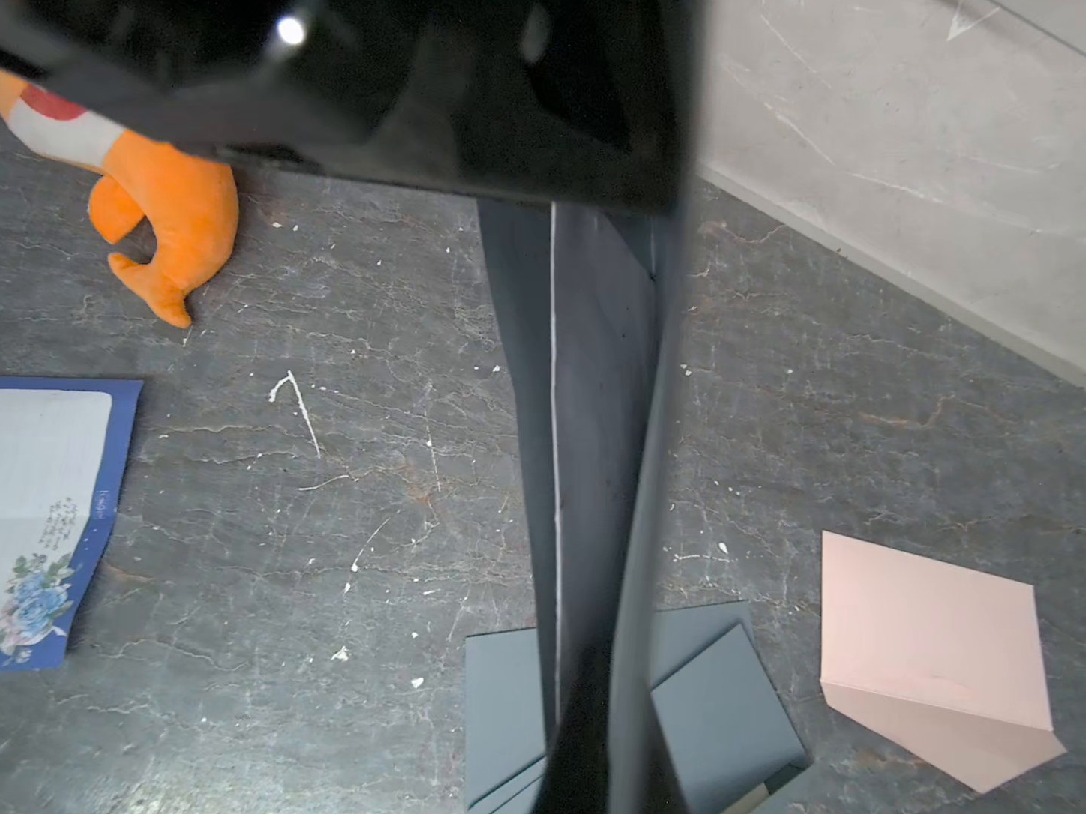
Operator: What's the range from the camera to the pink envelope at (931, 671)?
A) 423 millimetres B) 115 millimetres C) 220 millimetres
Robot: A
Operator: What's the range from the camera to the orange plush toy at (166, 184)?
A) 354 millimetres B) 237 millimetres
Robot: A
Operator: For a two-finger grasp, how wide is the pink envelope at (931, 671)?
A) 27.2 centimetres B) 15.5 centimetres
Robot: B
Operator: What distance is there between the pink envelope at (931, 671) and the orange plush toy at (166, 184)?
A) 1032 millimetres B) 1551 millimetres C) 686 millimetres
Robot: C
